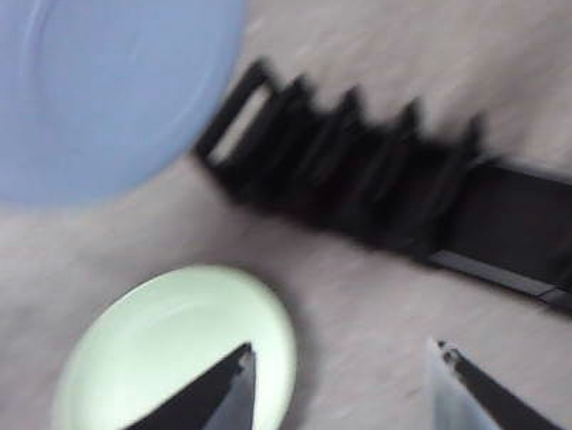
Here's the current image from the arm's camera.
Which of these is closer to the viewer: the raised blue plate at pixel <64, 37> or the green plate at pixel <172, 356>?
raised blue plate

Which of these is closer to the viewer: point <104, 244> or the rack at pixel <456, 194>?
rack at pixel <456, 194>

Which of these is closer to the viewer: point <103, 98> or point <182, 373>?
point <103, 98>

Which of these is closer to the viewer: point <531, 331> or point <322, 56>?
point <531, 331>

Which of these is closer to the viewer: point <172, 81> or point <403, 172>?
point <172, 81>

